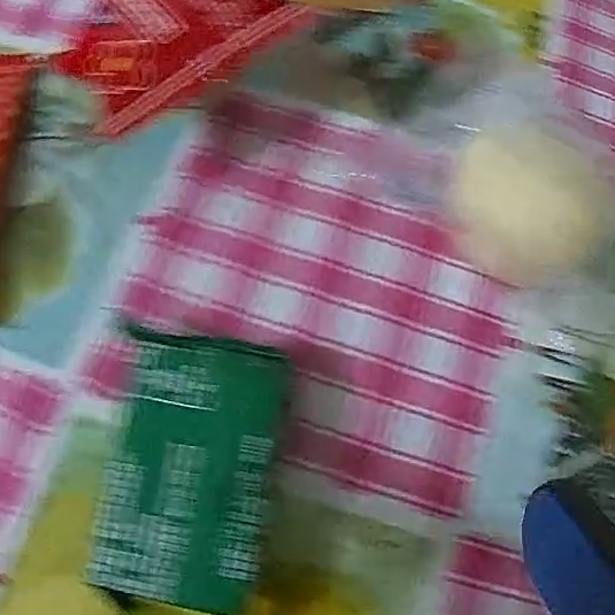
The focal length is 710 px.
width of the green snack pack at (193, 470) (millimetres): 41
